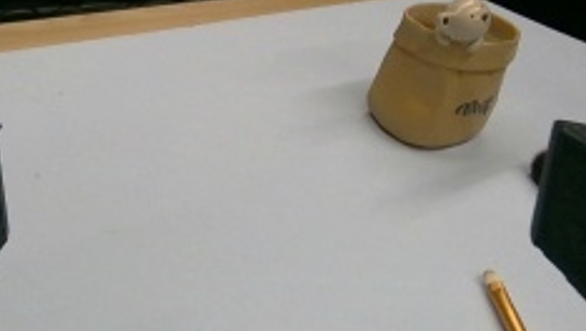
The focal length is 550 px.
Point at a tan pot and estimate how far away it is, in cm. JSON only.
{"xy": [434, 89], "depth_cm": 34.1}
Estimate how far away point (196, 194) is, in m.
0.301
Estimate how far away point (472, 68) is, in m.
0.331
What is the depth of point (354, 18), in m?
0.565
